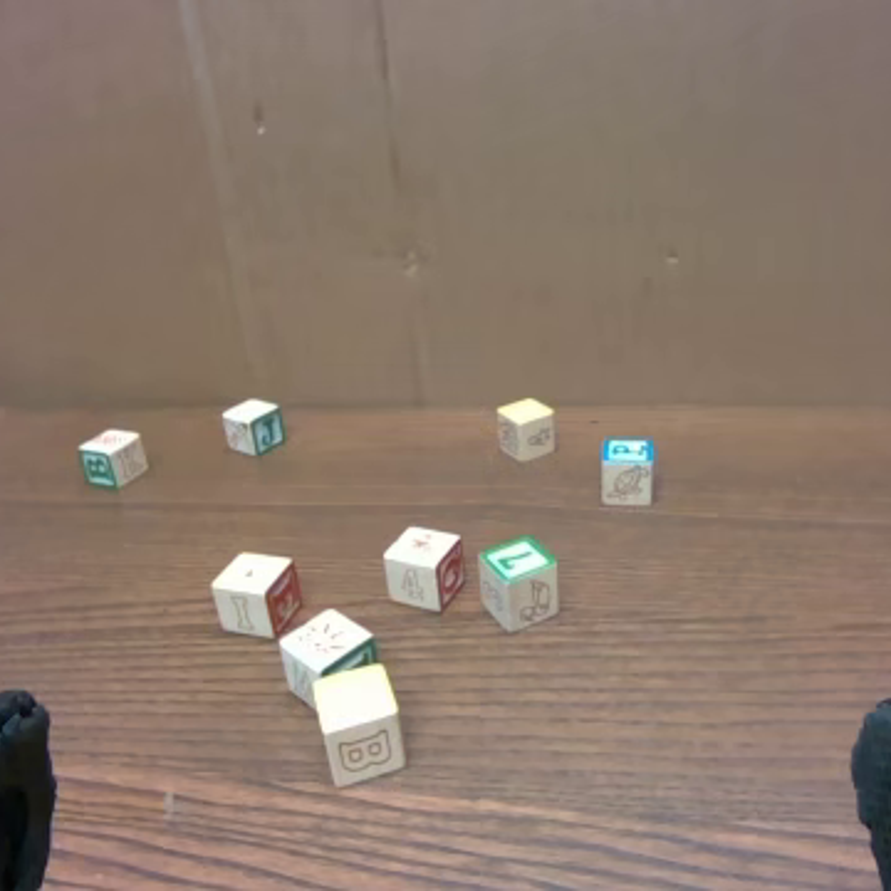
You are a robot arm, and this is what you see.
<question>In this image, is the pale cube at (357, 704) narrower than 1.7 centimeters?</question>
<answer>No.</answer>
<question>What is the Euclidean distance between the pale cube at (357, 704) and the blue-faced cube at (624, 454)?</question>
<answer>Somewhere around 23.7 centimeters.</answer>
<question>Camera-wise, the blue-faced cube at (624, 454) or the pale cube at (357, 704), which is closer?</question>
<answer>The pale cube, it seems.</answer>
